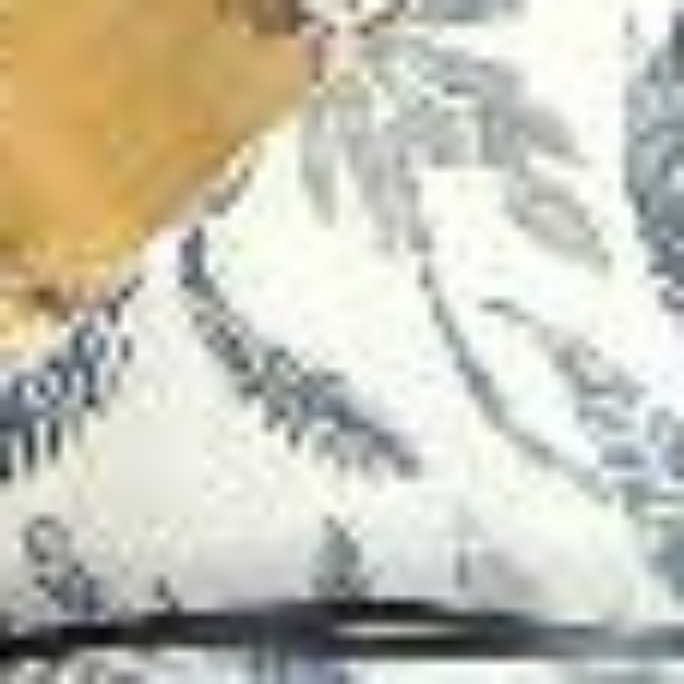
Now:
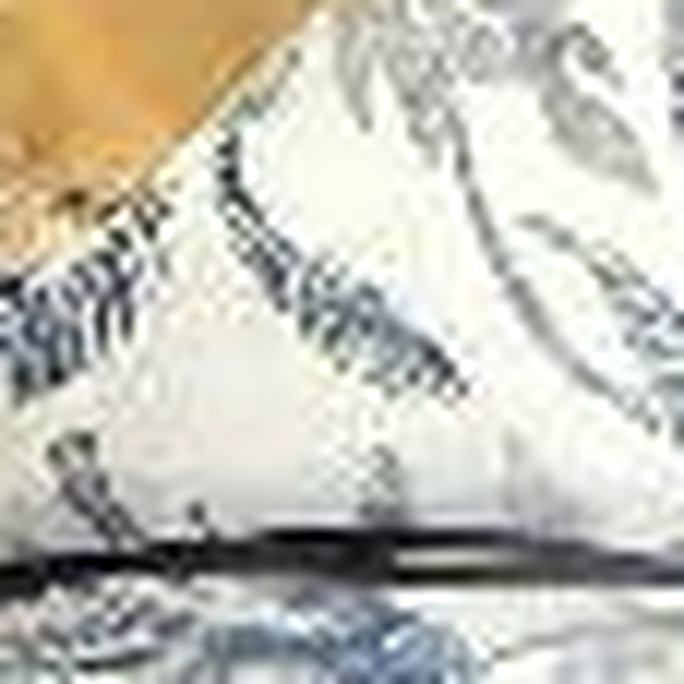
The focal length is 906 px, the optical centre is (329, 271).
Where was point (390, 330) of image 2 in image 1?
[347, 413]
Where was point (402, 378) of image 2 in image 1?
[358, 458]
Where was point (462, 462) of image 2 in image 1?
[415, 536]
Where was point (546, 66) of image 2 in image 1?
[506, 147]
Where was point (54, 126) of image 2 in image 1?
[26, 225]
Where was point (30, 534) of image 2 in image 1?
[7, 609]
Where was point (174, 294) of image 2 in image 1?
[140, 383]
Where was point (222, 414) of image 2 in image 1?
[186, 495]
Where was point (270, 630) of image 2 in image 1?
out of view
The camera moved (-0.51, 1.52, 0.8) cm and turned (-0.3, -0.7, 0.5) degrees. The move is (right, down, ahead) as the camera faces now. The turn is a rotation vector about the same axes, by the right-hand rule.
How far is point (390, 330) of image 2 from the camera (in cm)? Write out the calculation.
Match in image 1: (347, 413)
Lens distortion: small
Corrected for the turn = (347, 413) rotated by (0.3, 0.7, -0.5) degrees = (359, 408)
Disparity in y = 408 − 330 = 78 px
Pixels from centre = 408 − 271 = 137 px
Depth = (focal length × move down − pixels from centre × move ahead) ÷ disparity = (906 × 1.52 − 137 × 0.8) ÷ 78 = (1377.12 − 109.6) ÷ 78 = 1267.52 ÷ 78 = 16.3 cm
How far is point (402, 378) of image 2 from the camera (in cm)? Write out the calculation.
Match in image 1: (358, 458)
Lens distortion: small
Corrected for the turn = (358, 458) rotated by (0.3, 0.7, -0.5) degrees = (371, 453)
Disparity in y = 453 − 378 = 75 px
Pixels from centre = 453 − 271 = 182 px
Depth = (focal length × move down − pixels from centre × move ahead) ÷ disparity = (906 × 1.52 − 182 × 0.8) ÷ 75 = (1377.12 − 145.6) ÷ 75 = 1231.52 ÷ 75 = 16.4 cm
